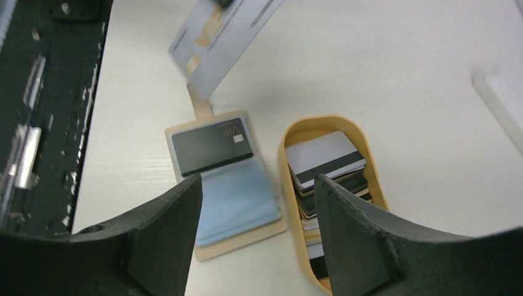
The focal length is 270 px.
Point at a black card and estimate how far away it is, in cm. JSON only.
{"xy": [211, 146], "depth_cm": 31.7}
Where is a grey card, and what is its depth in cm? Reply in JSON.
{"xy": [218, 31], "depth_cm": 16.6}
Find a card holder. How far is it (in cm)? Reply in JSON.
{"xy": [309, 127], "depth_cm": 32.5}
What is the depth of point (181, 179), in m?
0.302
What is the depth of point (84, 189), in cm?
29.3
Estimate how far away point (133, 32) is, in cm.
37.0
